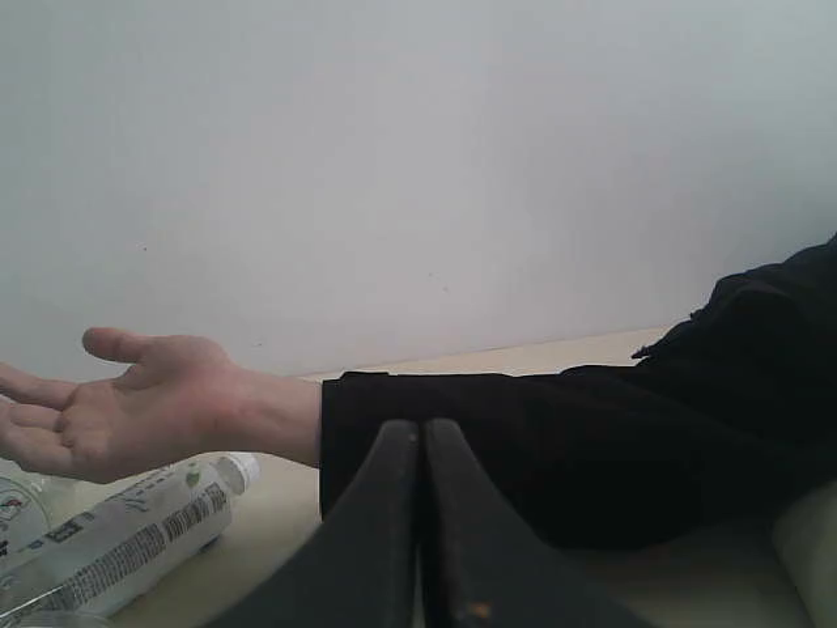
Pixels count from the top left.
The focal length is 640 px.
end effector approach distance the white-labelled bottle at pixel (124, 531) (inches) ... 9.1
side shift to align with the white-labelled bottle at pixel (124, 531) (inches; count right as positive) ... -7.1
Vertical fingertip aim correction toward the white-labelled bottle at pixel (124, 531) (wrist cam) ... down
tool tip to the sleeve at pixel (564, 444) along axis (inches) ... 7.7
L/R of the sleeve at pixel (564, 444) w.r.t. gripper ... right
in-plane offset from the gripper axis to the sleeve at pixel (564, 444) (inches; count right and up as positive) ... (3.2, -5.0)
